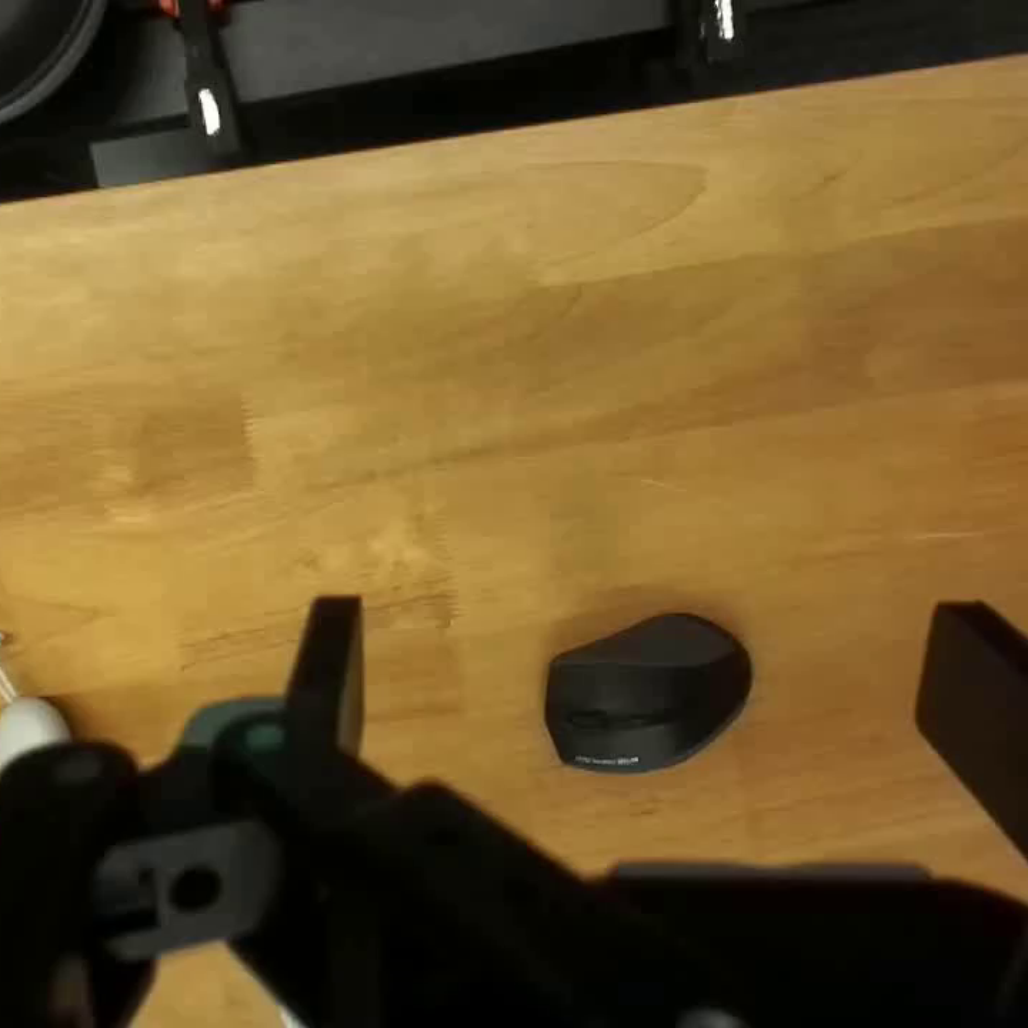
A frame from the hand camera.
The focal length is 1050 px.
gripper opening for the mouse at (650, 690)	68mm
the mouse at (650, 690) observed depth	489mm
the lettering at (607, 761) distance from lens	498mm
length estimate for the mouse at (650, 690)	103mm
